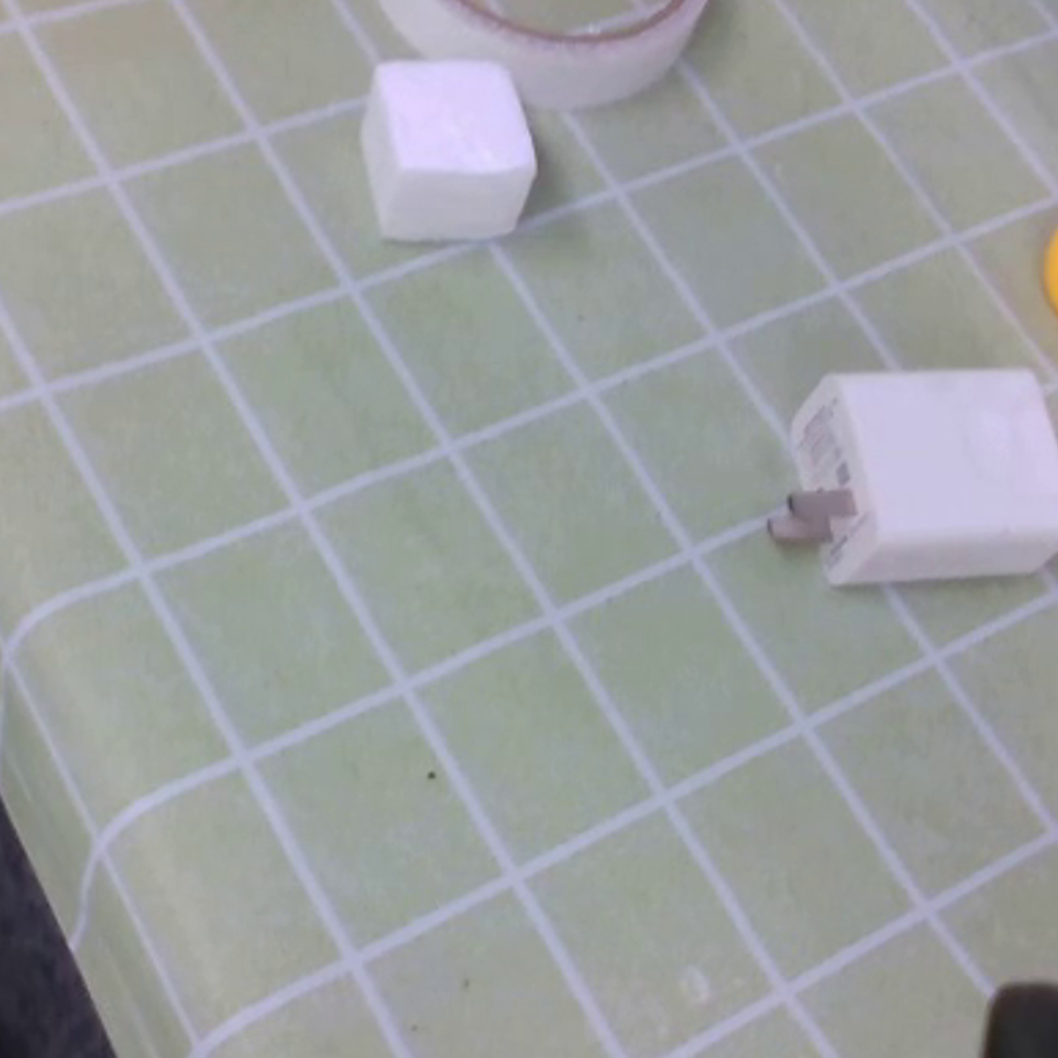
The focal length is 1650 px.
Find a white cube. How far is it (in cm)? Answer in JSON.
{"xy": [448, 149], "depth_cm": 38.0}
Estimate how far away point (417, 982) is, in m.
0.328
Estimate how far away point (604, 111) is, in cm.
42.8
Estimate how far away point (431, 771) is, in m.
0.347
